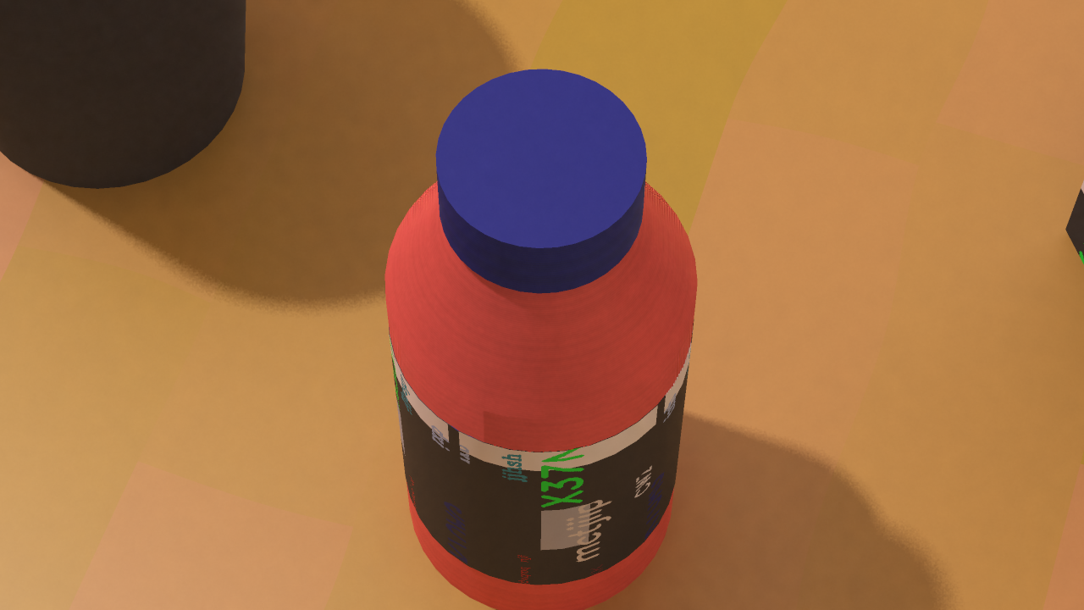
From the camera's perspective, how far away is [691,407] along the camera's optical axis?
0.459 m

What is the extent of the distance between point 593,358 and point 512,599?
83mm

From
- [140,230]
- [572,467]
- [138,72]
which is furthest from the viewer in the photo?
[140,230]

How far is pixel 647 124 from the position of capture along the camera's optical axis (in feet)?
1.603

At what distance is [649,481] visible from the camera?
40.7 centimetres

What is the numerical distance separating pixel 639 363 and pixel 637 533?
0.203ft

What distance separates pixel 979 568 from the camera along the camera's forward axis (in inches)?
17.45

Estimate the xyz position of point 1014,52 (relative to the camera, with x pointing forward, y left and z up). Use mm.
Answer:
(497, -96, 51)

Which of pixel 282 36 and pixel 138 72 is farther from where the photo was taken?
pixel 282 36

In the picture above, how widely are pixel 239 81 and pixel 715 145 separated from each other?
0.312 feet

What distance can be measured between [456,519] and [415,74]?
0.383 ft

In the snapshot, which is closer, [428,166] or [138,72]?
[138,72]

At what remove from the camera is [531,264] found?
34.6 centimetres

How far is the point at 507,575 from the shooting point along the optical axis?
423mm

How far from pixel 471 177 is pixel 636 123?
0.025m

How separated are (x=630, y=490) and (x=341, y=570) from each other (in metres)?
0.067

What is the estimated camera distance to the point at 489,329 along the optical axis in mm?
361

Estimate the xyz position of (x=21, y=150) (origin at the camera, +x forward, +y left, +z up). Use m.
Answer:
(0.472, 0.100, 0.030)

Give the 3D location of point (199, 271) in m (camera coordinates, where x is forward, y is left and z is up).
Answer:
(0.472, 0.066, 0.006)

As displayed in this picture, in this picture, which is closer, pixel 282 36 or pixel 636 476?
pixel 636 476

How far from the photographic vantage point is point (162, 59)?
0.444m

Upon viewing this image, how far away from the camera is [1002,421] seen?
457 millimetres

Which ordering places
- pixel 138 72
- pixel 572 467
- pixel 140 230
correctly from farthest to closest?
pixel 140 230 → pixel 138 72 → pixel 572 467
